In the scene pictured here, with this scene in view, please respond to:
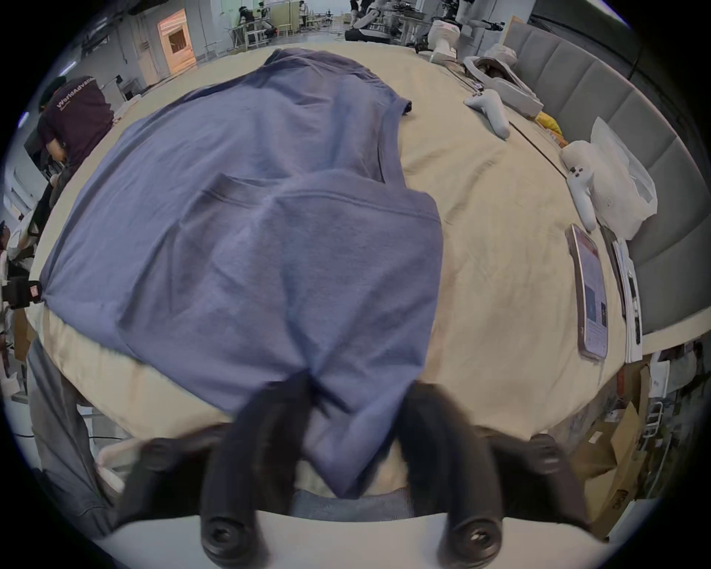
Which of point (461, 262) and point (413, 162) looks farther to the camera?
point (413, 162)

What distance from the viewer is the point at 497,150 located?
0.202 metres

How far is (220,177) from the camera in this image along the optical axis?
137mm

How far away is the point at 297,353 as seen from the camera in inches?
4.29

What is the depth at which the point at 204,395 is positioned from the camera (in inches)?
3.79

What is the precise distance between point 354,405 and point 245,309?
0.260 feet

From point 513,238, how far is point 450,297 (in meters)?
0.099

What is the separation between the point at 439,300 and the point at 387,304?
0.127ft

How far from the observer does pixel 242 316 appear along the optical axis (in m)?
0.107

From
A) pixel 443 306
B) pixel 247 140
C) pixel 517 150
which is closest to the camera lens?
pixel 443 306

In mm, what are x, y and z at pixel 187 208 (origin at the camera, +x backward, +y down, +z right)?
(-124, -60, -133)

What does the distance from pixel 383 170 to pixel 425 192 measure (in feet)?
0.129

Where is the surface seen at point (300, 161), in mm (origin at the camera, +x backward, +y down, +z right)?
(-155, -104, -47)

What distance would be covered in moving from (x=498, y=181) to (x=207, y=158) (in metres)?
0.304

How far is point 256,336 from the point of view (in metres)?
0.105

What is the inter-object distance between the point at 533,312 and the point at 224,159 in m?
0.307

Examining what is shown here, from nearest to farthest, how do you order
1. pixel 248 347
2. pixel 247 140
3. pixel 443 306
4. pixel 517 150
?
pixel 248 347, pixel 443 306, pixel 247 140, pixel 517 150

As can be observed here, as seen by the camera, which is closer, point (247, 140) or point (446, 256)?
point (446, 256)

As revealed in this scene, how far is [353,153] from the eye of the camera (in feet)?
0.497

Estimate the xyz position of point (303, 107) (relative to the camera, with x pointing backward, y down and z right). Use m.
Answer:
(-0.182, -0.205, -0.061)

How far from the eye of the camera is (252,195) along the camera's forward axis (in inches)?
5.42

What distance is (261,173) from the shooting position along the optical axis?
0.150 meters

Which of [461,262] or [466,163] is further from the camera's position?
[466,163]
